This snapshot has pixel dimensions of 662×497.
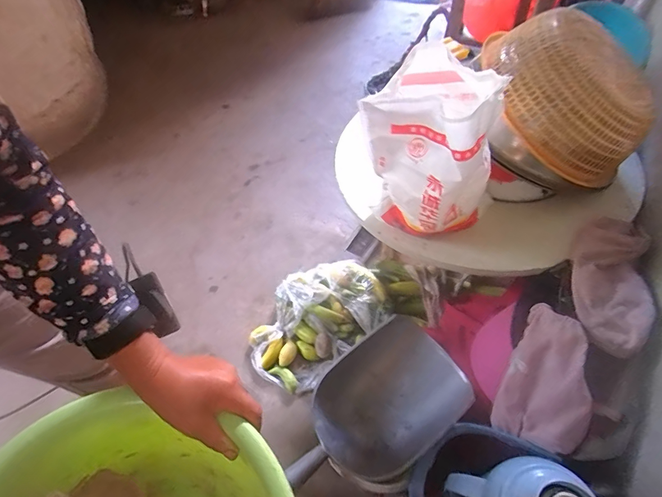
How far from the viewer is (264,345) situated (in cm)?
98.0

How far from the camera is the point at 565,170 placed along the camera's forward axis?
2.169 feet

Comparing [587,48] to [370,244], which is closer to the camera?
[587,48]

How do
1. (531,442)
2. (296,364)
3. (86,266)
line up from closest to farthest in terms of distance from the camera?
(86,266)
(531,442)
(296,364)

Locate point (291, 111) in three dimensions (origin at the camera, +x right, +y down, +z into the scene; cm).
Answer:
(-18.4, -61.9, 172.6)

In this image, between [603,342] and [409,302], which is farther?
[409,302]

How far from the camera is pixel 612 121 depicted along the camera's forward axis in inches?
24.16

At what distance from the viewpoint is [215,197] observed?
1416 mm

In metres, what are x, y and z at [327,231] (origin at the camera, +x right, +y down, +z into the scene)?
(-0.016, -0.056, 1.259)

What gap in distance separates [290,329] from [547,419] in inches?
23.95

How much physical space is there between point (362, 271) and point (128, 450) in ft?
2.388

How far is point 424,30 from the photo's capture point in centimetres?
161.2

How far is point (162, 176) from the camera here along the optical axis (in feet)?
4.953

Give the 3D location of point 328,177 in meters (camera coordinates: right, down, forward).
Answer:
(-0.014, -0.278, 1.498)

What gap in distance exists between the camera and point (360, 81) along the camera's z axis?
6.268 feet

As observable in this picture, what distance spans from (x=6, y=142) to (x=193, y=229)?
3.484 ft

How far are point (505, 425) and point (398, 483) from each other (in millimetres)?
199

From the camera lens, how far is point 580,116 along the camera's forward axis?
23.83 inches

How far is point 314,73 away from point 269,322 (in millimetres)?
1469

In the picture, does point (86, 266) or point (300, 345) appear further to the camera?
point (300, 345)

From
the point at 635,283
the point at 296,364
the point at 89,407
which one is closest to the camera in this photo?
the point at 89,407

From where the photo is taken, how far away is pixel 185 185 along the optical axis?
148.2 centimetres

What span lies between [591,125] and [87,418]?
796 millimetres
